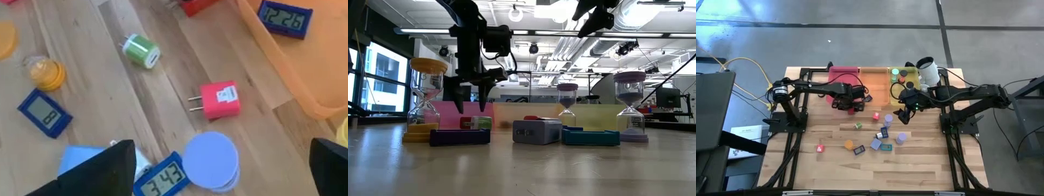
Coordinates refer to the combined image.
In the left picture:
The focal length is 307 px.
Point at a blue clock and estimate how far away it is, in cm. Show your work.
Position in the image: (284, 19)
Edges: (280, 34), (286, 5)
Span in pixels = sqrt((286 - 280)^2 + (34 - 5)^2) = 30 px
Physical span ≈ 3.6 cm
Depth = focal length * physical span / span in pixels = 307 * 3.6 / 30 = 36.8 cm
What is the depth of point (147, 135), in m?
0.36
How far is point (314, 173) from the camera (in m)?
0.10
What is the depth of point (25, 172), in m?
0.36
